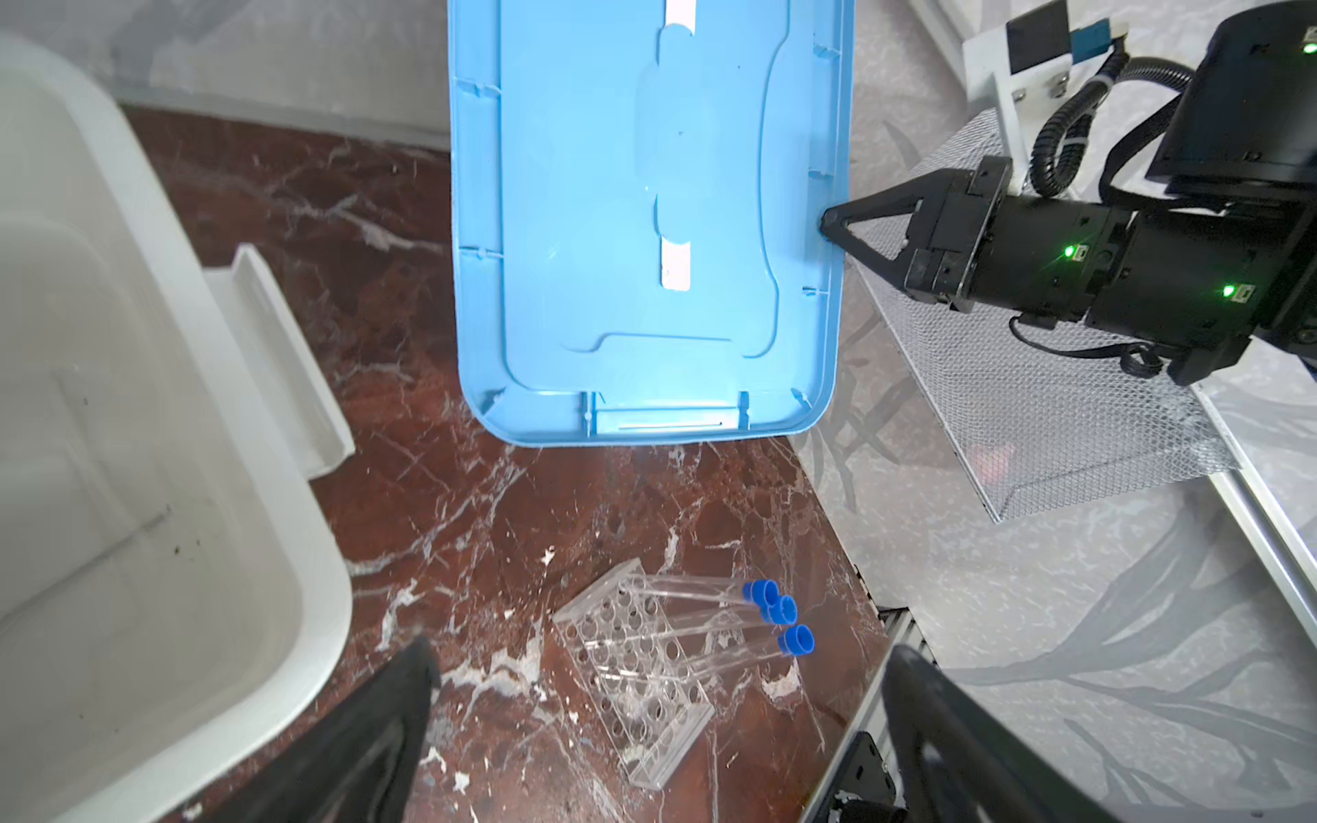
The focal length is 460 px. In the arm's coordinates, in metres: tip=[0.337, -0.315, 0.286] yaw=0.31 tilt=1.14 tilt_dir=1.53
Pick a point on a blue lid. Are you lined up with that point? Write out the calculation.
Blue lid: pixel (651, 124)
Spot straight below the gripper: (380, 706)
Error right in the picture ~ 0.023 m
Error up in the picture ~ 0.267 m
Picture right, in the arm's axes = (cos(yaw), sin(yaw)) = (cos(0.31), sin(0.31)) = (0.952, 0.305)
Picture up, in the arm's axes = (-sin(yaw), cos(yaw)) = (-0.305, 0.952)
Move = error right * picture right + error up * picture up = 0.023 * (0.952, 0.305) + 0.267 * (-0.305, 0.952) = (-0.060, 0.261) m
Target = tip + move = (0.337, -0.315) + (-0.060, 0.261) = (0.277, -0.054) m
Distance to move = sqrt((-0.060)**2 + 0.261**2) = 0.268 m
Lined up (within 0.02 m)? 0.268 >= 0.02, so no
